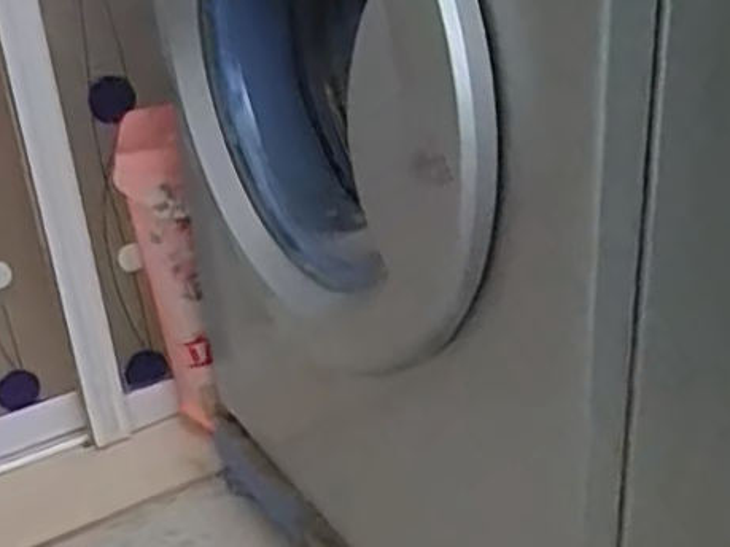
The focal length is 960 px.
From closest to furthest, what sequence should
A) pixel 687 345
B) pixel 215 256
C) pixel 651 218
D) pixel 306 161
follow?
pixel 651 218
pixel 687 345
pixel 306 161
pixel 215 256

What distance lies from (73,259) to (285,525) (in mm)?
441

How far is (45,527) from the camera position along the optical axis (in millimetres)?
1135

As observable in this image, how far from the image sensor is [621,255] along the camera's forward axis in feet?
1.692

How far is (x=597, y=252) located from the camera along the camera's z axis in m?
0.504

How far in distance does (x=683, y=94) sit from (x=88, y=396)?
0.927 m

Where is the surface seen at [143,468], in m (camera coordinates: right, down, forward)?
(-0.279, 0.246, 1.207)

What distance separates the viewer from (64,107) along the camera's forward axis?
3.746 feet

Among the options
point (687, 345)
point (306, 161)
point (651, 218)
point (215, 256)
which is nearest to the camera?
point (651, 218)

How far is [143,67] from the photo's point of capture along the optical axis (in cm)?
109.5

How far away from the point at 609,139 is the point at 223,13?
415 mm

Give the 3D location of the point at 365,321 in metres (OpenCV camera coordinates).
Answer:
(0.000, 0.034, 0.684)

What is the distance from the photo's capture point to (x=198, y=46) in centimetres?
82.6

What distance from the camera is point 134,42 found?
106.7 centimetres

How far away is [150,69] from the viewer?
3.598 ft

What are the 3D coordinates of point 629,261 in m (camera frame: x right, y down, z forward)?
(0.140, -0.006, 0.521)

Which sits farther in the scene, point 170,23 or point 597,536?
point 170,23

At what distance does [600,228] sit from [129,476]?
85.5 cm

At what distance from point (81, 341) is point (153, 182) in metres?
0.244

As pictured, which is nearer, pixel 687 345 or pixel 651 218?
pixel 651 218

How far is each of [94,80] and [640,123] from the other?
75.9 centimetres

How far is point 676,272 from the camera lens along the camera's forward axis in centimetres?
54.0

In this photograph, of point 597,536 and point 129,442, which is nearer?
point 597,536
